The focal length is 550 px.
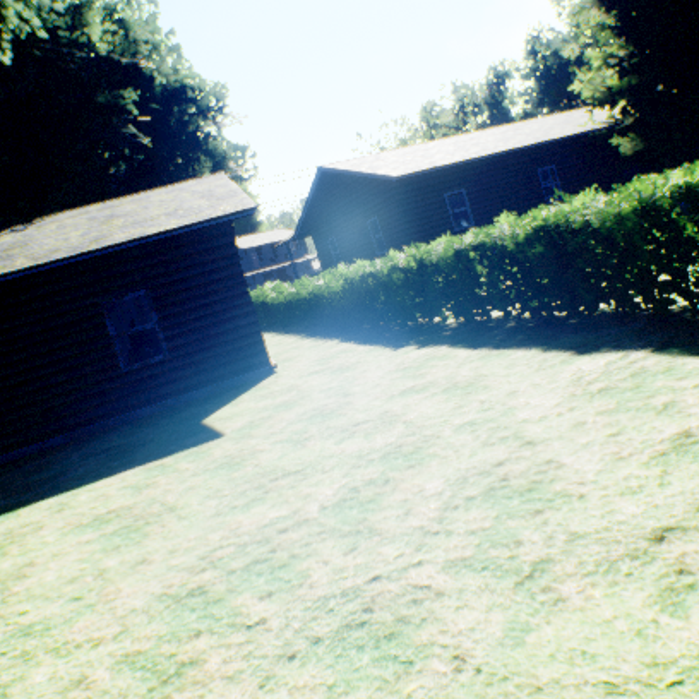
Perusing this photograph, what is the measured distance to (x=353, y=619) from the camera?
311 centimetres

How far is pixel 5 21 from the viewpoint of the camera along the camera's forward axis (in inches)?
382

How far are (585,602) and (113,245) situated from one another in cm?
1020

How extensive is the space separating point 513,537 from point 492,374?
3.84 metres

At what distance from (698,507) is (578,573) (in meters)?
0.83

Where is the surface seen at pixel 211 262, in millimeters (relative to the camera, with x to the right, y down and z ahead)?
(-3106, -1984, 12193)

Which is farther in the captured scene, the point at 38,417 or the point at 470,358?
the point at 38,417

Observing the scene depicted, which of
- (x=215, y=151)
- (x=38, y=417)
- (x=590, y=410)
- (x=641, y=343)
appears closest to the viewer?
(x=590, y=410)

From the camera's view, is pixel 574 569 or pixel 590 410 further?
pixel 590 410

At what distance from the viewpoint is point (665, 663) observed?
88.8 inches

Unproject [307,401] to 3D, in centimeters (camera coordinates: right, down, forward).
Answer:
(-66, 79, 873)

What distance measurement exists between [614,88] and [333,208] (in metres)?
13.0

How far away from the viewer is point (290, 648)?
3.03 m

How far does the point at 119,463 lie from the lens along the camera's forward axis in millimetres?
8469

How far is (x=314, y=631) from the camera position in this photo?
3.11 metres

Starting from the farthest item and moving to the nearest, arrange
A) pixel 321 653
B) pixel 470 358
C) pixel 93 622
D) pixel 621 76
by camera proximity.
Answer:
1. pixel 621 76
2. pixel 470 358
3. pixel 93 622
4. pixel 321 653

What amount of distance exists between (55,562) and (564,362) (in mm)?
5763

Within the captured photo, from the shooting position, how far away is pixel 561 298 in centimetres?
824

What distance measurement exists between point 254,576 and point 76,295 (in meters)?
9.71

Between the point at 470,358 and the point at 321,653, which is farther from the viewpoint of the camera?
the point at 470,358

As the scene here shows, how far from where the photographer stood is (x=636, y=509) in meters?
3.29

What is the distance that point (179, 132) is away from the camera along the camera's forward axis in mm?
28304

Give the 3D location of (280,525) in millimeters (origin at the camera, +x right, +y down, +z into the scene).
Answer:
(-561, 1396, 4566)
